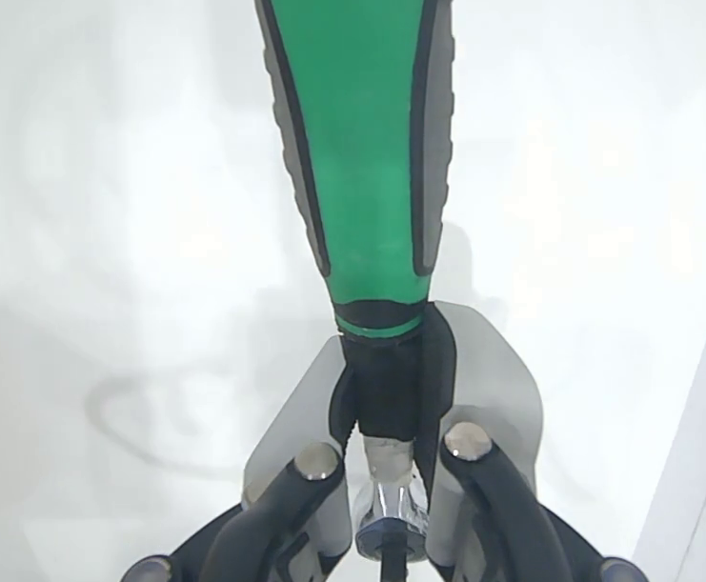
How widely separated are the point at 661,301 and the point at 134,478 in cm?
23.1

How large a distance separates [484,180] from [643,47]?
0.061 meters

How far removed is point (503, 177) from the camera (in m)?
0.147

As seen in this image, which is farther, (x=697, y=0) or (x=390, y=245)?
(x=697, y=0)

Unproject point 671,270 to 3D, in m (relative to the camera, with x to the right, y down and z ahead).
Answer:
(0.109, -0.006, 0.147)

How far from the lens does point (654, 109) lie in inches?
5.25

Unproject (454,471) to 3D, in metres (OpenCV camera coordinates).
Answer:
(0.018, 0.032, 0.078)

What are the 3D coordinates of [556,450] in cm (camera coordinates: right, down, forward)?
(8.2, 6.6, 17.6)

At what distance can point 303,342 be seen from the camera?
0.178 metres

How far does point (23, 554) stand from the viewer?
0.807 ft

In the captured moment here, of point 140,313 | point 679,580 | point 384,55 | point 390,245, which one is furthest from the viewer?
point 679,580

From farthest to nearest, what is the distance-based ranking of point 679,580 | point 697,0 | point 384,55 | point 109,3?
point 679,580 > point 109,3 > point 697,0 > point 384,55

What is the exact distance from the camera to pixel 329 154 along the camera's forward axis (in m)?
0.074

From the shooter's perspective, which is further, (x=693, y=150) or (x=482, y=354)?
(x=693, y=150)

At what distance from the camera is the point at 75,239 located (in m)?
0.180

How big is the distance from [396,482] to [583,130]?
0.118 meters

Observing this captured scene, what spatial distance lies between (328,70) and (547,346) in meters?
0.133

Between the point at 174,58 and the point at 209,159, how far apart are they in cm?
3.1

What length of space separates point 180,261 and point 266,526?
0.121 m

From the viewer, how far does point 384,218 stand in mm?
81

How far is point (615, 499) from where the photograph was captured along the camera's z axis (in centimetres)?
18.0

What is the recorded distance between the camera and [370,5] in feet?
0.197

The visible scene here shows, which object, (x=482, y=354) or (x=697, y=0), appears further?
(x=697, y=0)
